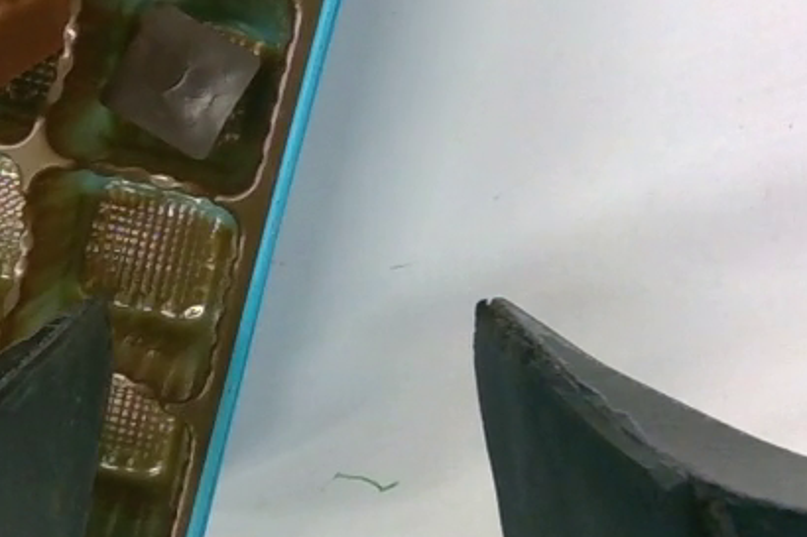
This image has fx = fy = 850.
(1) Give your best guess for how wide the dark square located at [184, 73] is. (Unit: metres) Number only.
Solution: 0.024
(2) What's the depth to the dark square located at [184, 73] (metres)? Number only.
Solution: 0.174
